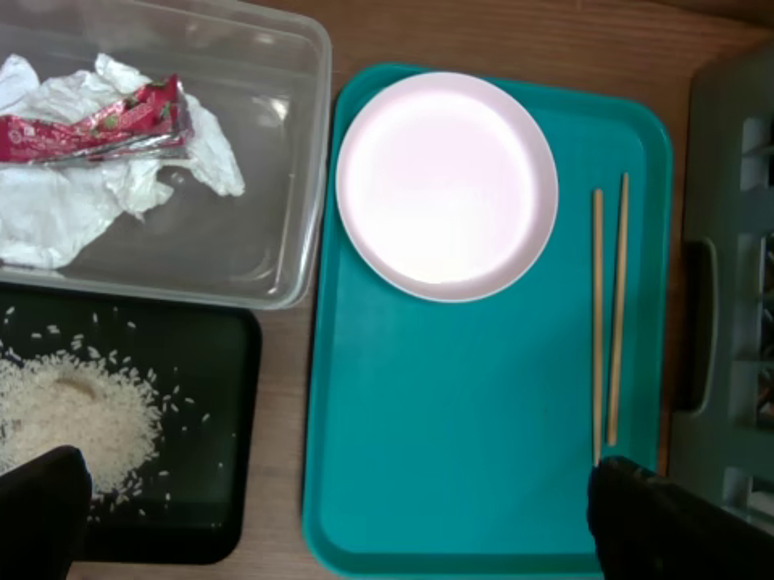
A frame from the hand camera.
**Question:** lateral/vertical alignment correction for the red shiny foil-like wrapper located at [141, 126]
I need it in centimetres. Reply in plain English.
**Answer:** To aim the arm at the red shiny foil-like wrapper, jog it 14.1 cm left and 1.6 cm up.

**Question:** Which way is the teal tray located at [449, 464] from the fingertips, left or right, and how far in centimetres? Reply in plain English.
**Answer:** The left/right displacement of the teal tray relative to the tool tip is 8.8 cm right.

**Question:** How far forward is the teal tray, measured from the fingertips along where the gripper points in centimetres? Reply in plain English.
**Answer:** The fingertips would draw level with the teal tray after a forward move of 25.8 cm.

